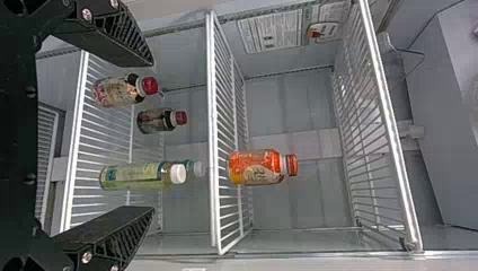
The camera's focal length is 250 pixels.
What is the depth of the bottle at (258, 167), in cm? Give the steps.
True size ~ 12.8 cm
Opposite edges: (229, 167), (297, 167)
Size in the image = 297 - 229 = 68 px
Depth = focal length * true size / size in the image = 250 * 12.8 / 68 = 47.1 cm
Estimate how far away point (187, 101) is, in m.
0.827
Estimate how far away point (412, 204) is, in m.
0.349
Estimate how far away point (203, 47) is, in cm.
61.7
